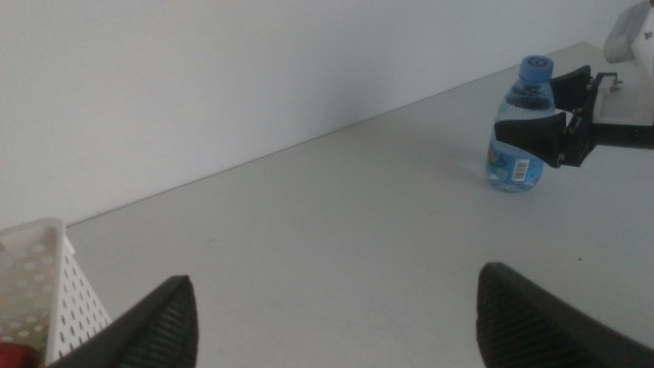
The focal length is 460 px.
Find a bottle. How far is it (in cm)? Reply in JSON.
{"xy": [514, 168], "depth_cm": 53.5}
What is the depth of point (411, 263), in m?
0.51
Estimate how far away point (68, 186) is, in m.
0.57
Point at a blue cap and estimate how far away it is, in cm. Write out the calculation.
Position in the image: (536, 66)
Opposite edges: (534, 82), (538, 56)
Apparent size = √((538 - 534)² + (82 - 56)²) = 26 px
Actual size ≈ 2.9 cm
Distance from the camera = focal length × actual size / apparent size = 460 × 2.9 / 26 = 51.3 cm
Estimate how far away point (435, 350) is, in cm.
43.0
